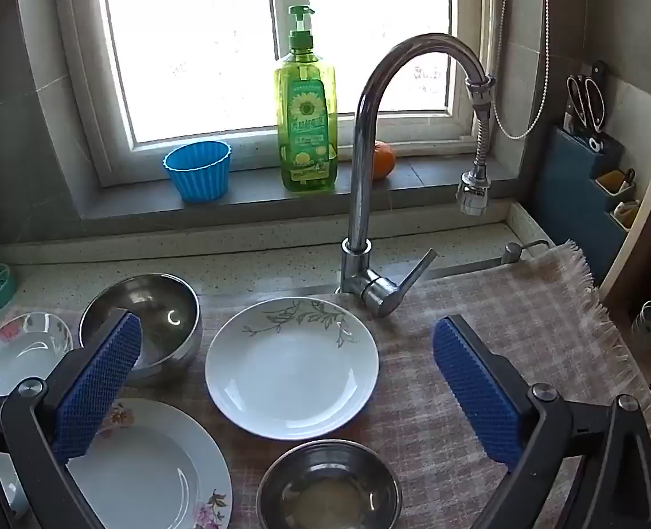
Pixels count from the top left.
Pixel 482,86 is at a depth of 33.7 cm.
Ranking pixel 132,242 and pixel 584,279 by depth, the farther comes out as pixel 132,242.
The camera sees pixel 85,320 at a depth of 33.3 cm.
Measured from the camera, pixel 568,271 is 45.3 cm away.
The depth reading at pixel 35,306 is 45.6 cm.
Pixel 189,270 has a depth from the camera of 54.5 cm.
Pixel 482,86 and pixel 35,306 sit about 74.3 cm from each other.
